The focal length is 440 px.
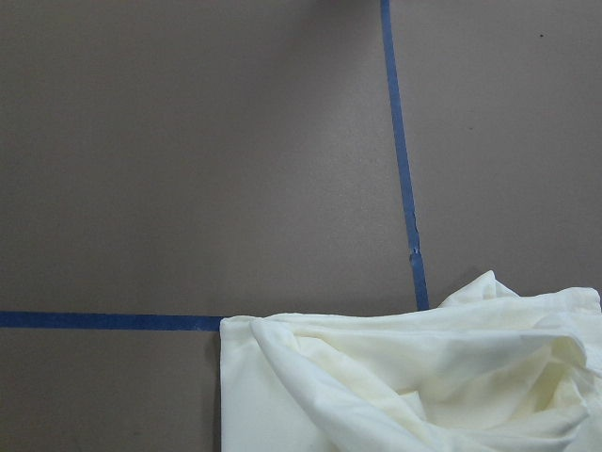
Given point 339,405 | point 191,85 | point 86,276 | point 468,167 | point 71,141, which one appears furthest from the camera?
point 468,167

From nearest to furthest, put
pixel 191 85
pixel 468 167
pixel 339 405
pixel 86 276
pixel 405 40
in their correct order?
1. pixel 339 405
2. pixel 86 276
3. pixel 191 85
4. pixel 468 167
5. pixel 405 40

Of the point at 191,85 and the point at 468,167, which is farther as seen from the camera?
the point at 468,167

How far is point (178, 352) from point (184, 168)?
5.44 inches

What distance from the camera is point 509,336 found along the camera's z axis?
311 mm

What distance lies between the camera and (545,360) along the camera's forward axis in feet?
1.065

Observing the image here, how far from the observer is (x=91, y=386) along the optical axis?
272mm

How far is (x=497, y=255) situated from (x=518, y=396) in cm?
11.0

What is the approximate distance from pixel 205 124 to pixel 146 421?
22.2 centimetres

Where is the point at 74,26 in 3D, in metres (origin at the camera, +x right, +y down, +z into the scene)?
(-0.191, -0.170, 0.368)

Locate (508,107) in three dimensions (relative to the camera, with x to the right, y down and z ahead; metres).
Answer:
(0.205, -0.119, 0.433)

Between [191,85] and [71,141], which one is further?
[191,85]

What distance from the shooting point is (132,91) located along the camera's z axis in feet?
1.165

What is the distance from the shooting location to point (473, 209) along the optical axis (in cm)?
37.7

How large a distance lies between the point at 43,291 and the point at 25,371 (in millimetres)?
50

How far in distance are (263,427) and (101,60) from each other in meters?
0.311

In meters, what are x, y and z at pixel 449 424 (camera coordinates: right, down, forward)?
(0.102, 0.135, 0.301)

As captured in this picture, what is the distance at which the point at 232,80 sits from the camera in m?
0.379

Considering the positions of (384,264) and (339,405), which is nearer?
(339,405)

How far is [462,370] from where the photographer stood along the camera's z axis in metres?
0.308

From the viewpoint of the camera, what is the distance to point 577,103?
456mm

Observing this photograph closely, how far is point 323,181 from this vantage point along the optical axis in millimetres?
358

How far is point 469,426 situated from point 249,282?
18.3 cm
